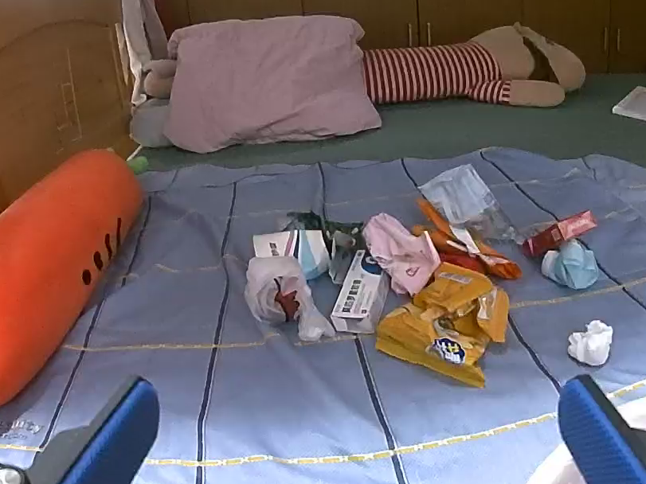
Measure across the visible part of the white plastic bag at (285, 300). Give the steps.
Physical size ≈ 6.4 cm
Endpoints: (256, 316), (309, 288)
Size in pixels = √((309 - 256)² + (316 - 288)²) = 60 px
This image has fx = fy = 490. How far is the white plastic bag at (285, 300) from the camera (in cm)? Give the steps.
Distance = focal length · physical size / size in pixels = 490 · 6.4 / 60 = 52.3 cm
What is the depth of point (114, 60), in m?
1.08
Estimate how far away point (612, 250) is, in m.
0.60
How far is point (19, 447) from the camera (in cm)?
36.7
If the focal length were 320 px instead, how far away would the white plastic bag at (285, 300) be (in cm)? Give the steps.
Distance = focal length · physical size / size in pixels = 320 · 6.4 / 60 = 34.1 cm
